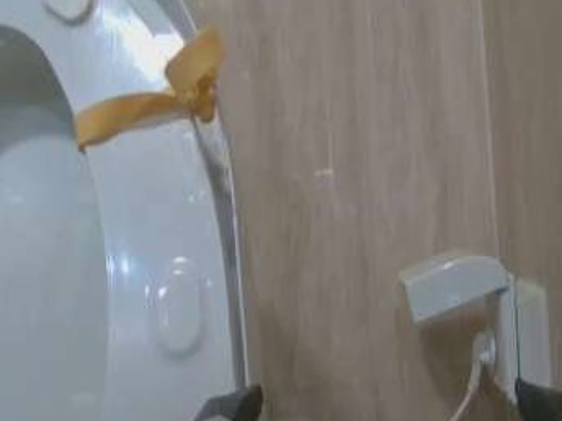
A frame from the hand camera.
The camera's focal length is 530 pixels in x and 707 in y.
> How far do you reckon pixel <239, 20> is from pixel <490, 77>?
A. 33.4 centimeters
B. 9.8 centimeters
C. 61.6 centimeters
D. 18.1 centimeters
A.
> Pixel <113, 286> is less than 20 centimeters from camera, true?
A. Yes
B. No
B.
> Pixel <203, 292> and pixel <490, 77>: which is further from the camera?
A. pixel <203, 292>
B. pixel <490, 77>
B.
